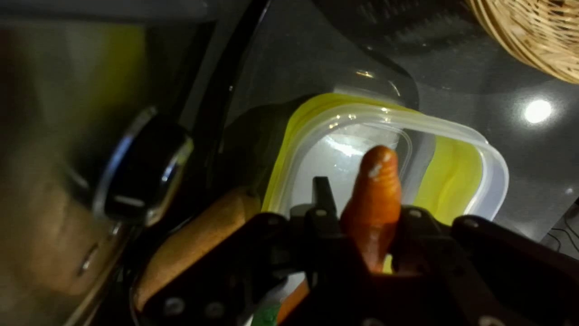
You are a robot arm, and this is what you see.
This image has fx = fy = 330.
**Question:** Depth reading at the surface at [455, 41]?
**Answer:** around 0.207 metres

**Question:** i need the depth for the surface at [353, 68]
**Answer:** around 0.206 metres

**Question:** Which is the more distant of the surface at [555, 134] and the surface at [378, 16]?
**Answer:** the surface at [555, 134]

